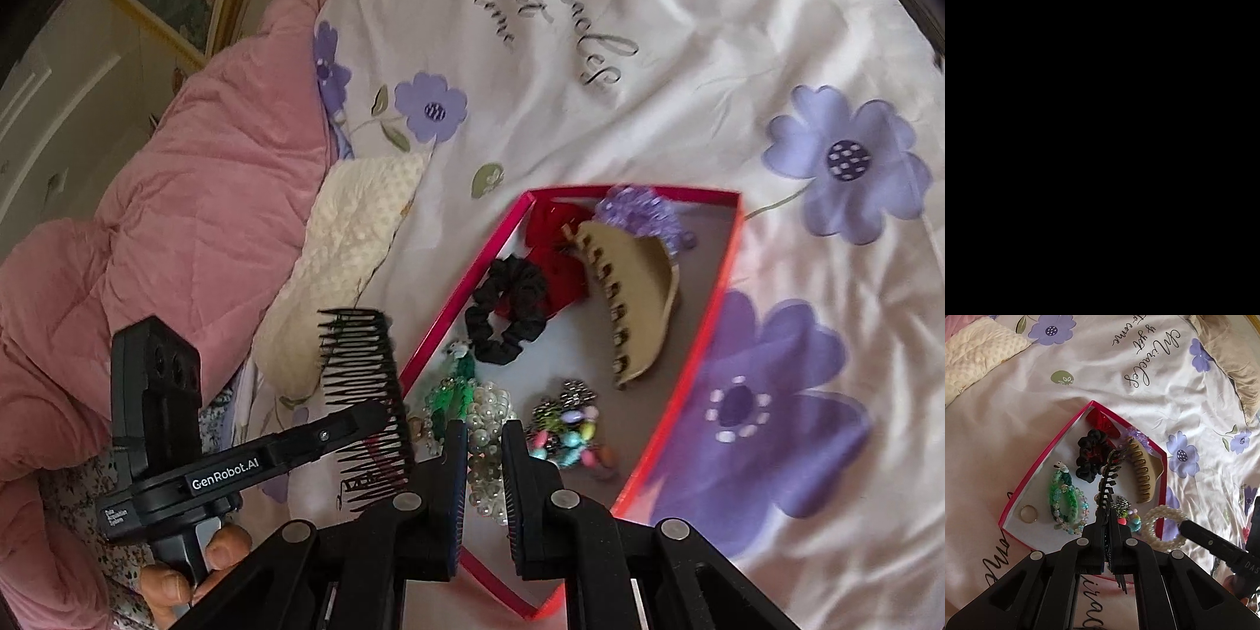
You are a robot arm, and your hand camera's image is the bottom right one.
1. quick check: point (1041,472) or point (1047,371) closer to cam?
Point (1041,472)
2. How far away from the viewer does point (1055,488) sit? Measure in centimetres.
About 19.3 cm
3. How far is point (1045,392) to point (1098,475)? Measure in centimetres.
About 20.9 cm
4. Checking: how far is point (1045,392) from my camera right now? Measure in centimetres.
About 26.7 cm
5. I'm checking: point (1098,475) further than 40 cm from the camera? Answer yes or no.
No
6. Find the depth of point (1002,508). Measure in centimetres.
About 14.8 cm
